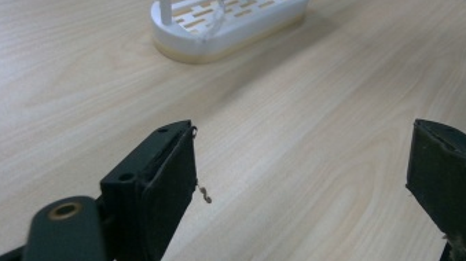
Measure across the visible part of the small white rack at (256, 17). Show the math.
Real size ≈ 14.2 cm
Edges: (151, 5), (304, 12)
Apparent size = sqrt((304 - 151)^2 + (12 - 5)^2) = 153 px
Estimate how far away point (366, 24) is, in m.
0.34
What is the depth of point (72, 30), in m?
0.23
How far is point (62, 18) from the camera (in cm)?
23.6
